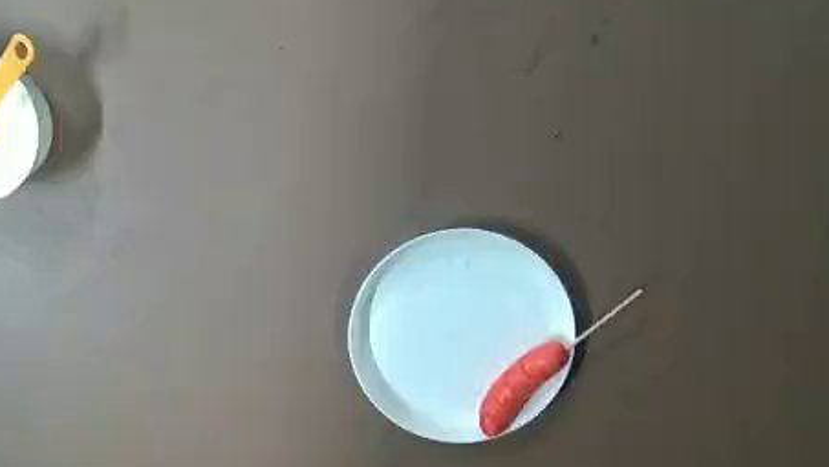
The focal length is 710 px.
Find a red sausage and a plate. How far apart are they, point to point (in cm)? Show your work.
Red sausage: pixel (538, 365), depth ≈ 57.2 cm
Plate: pixel (458, 301), depth ≈ 57.9 cm
Difference in the image plane ≈ 8.2 cm
Depth difference = 57.9 − 57.2 = 0.7 cm
Distance = √(difference in the image plane² + depth difference²) = √(8.2² + 0.7²) = 8.2 cm
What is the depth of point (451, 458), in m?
0.619
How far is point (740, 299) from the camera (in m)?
0.575
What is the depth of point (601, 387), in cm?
59.8
